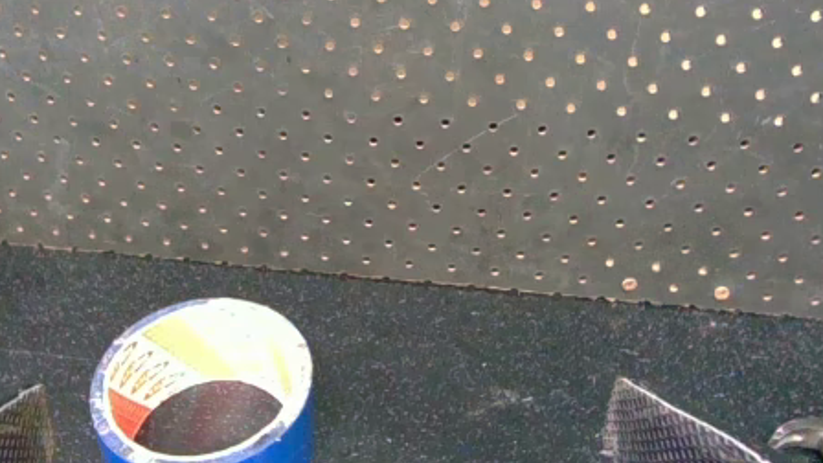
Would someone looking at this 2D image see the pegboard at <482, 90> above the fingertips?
yes
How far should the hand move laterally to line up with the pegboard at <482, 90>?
7.6 cm to the right
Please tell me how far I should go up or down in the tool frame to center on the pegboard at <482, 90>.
2.3 cm down
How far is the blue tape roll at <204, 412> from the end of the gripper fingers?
roughly 20.6 cm
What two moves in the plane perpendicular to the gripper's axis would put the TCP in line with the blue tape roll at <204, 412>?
6.2 cm to the left, 14.7 cm down
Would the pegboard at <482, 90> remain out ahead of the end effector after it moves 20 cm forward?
yes
